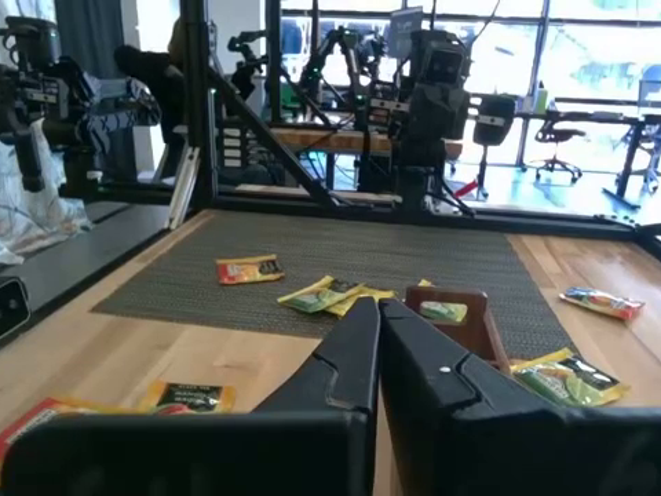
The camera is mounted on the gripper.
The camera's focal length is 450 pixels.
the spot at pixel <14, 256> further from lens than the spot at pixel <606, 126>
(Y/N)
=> N
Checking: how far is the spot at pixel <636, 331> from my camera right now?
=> ~0.46 m
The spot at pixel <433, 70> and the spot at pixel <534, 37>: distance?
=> ~4.11 m
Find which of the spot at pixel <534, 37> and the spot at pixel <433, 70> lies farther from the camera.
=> The spot at pixel <534, 37>
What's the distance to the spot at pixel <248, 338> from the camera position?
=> ~0.42 m
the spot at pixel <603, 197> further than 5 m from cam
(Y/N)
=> N
